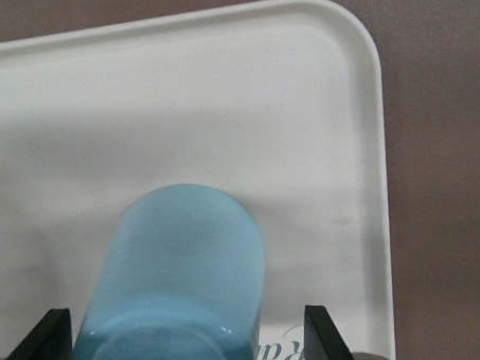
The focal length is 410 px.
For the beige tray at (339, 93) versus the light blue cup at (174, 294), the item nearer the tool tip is the light blue cup.
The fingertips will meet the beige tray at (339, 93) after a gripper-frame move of 6.5 cm to the right, 9.0 cm up and 2.3 cm forward.
